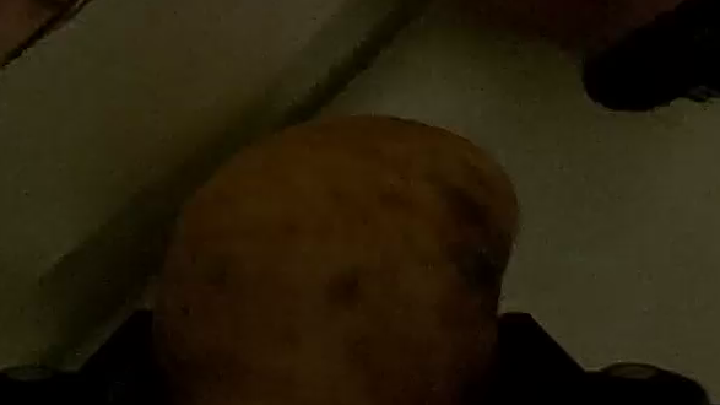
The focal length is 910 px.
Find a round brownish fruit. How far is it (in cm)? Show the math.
Position in the image: (331, 273)
Opposite edges: (158, 286), (496, 325)
Apparent size = √((496 - 158)² + (325 - 286)²) = 340 px
Real size ≈ 4.9 cm
Depth = focal length × real size / apparent size = 910 × 4.9 / 340 = 13.1 cm
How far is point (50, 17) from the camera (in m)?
0.127
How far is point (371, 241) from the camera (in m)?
0.122
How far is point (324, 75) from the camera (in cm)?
20.5
